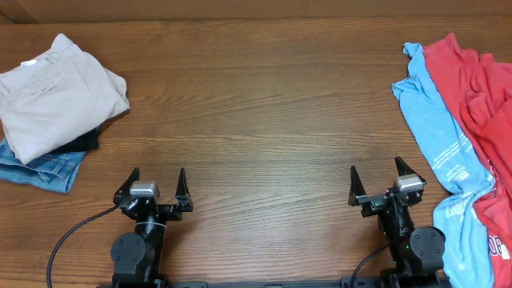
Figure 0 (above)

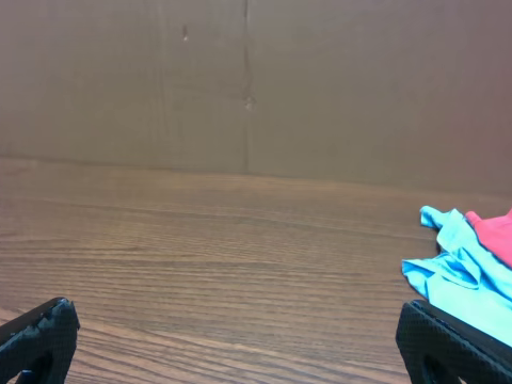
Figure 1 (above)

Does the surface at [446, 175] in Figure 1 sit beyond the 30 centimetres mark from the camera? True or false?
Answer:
true
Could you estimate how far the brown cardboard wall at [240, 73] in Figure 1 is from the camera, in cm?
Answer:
56.5 centimetres
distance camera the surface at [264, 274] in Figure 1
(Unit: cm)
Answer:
39.2 centimetres
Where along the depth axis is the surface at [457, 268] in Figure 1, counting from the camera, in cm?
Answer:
39.1 centimetres
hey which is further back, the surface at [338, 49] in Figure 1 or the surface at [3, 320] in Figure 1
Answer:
the surface at [338, 49] in Figure 1
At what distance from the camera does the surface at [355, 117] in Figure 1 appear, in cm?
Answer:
56.9 centimetres
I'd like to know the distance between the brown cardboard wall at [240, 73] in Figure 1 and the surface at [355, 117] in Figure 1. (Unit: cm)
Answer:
20.0 centimetres
